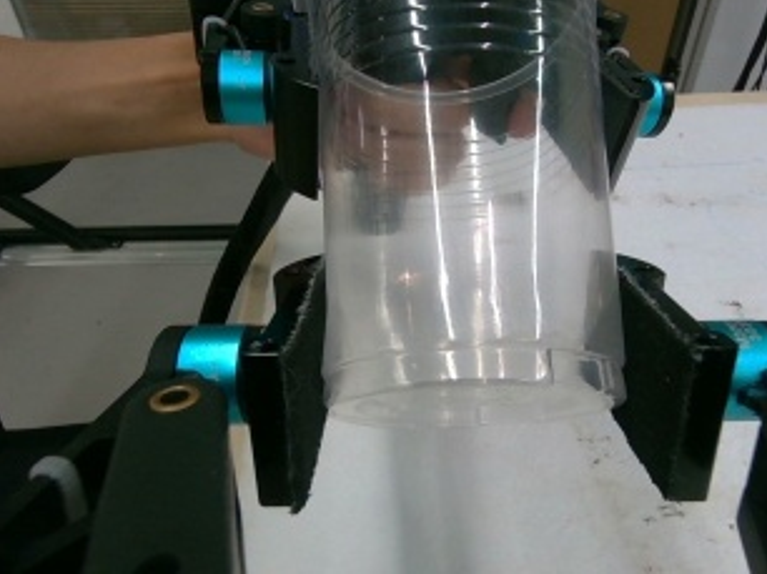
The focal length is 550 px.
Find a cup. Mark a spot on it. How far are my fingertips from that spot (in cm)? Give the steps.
Where the fingertips would meet: pixel (448, 304), depth ≈ 11.2 cm
Cup: pixel (474, 339), depth ≈ 7.6 cm
Forward = object depth − fingertip depth = 7.6 − 11.2 = -3.6 cm
Right of the fingertips ≈ 0.1 cm
Down from the fingertips ≈ 0.3 cm
Total distance = √(forward² + right² + down²) = √((-3.6)² + 0.1² + 0.3²) = 3.6 cm
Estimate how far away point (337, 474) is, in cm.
21.7
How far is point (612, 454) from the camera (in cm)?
22.2
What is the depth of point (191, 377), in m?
0.073
